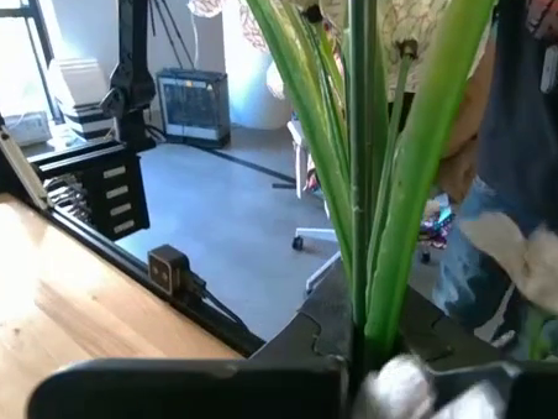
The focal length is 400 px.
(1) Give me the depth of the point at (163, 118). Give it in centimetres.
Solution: 332cm
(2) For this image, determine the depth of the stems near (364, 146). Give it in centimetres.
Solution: 8cm
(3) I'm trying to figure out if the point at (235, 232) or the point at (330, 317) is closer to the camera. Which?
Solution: the point at (330, 317)
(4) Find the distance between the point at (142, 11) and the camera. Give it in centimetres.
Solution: 76cm
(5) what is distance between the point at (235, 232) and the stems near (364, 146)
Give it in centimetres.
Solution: 206cm
